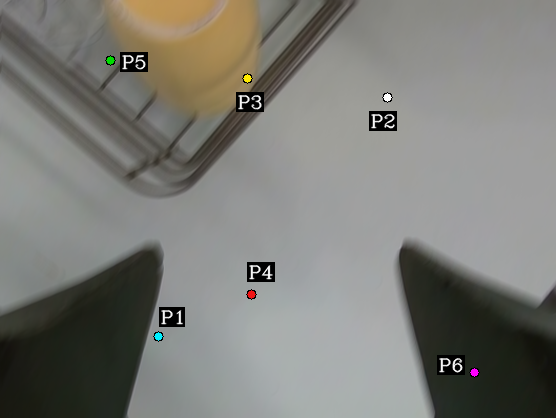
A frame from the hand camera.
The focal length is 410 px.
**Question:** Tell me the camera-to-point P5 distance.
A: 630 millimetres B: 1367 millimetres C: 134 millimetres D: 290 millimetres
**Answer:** D

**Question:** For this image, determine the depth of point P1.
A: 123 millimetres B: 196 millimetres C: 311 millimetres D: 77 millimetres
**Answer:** C

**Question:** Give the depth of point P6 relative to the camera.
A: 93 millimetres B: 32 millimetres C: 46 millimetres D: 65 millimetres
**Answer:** A

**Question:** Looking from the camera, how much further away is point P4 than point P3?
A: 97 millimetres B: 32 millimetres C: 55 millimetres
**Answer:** C

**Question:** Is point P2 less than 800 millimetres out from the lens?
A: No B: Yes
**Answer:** B

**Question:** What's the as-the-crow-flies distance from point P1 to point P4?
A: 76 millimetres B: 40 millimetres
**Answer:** A

